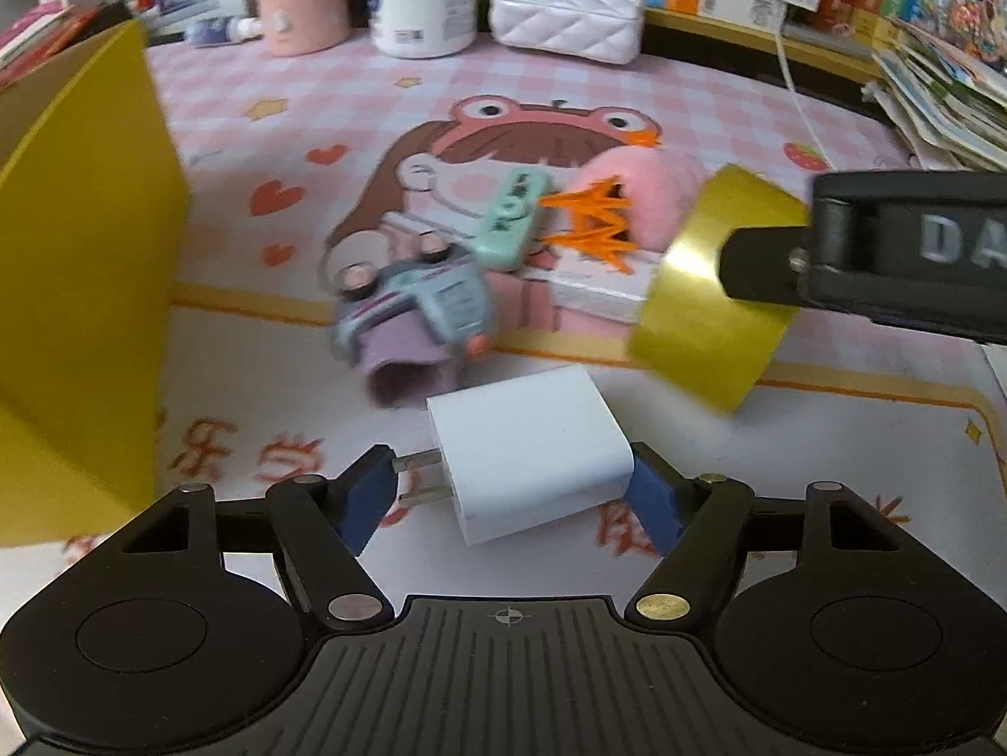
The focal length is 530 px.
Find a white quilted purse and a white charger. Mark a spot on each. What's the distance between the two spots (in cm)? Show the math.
White quilted purse: pixel (581, 17), depth ≈ 35.7 cm
White charger: pixel (530, 449), depth ≈ 13.2 cm
Offset across the image ≈ 27.7 cm
Depth offset = 35.7 - 13.2 = 22.5 cm
Straight-line distance = √(offset across the image² + depth offset²) = √(27.7² + 22.5²) = 35.7 cm
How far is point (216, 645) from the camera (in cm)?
4.7
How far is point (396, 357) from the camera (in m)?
0.16
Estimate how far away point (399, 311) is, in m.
0.17
